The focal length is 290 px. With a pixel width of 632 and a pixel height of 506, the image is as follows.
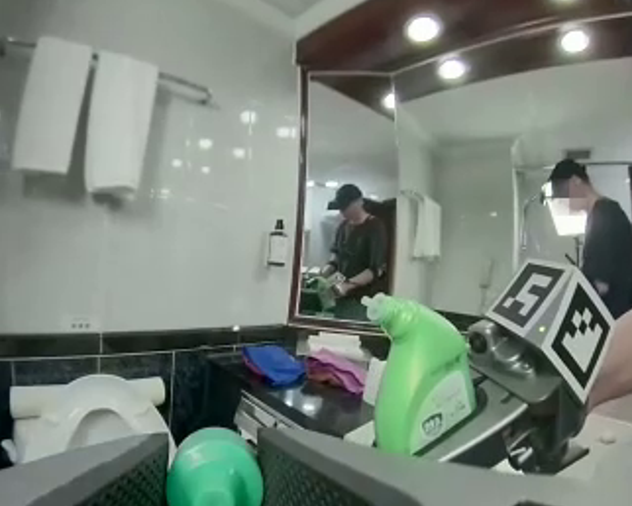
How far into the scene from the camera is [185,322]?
2.696ft

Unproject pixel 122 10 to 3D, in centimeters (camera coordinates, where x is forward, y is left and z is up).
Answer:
(65.4, 51.2, 77.9)

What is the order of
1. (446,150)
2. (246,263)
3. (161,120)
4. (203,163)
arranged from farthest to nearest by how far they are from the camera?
(446,150), (246,263), (203,163), (161,120)

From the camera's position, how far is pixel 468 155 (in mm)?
2274

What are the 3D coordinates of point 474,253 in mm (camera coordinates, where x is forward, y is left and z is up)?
(2225, -1151, 6)

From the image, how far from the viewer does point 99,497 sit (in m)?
0.047

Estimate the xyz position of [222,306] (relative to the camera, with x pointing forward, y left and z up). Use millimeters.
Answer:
(926, 296, -176)

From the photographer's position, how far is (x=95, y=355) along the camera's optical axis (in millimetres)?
604

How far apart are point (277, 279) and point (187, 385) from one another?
503 mm

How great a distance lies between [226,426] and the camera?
0.794 meters

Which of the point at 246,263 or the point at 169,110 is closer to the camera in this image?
the point at 169,110

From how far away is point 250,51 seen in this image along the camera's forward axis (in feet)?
3.379

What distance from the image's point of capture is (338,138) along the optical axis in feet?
4.451

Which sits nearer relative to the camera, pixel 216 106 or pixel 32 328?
pixel 32 328

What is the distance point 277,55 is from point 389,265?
1123 millimetres

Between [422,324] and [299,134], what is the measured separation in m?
1.139

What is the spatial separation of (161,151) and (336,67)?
86.2 cm

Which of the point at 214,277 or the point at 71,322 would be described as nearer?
the point at 71,322

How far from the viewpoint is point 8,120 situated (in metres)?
0.438

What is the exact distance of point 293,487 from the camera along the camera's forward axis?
0.083 metres

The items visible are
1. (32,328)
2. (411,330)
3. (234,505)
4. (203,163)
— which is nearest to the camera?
(234,505)

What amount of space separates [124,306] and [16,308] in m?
0.286

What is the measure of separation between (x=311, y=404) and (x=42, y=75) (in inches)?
40.22
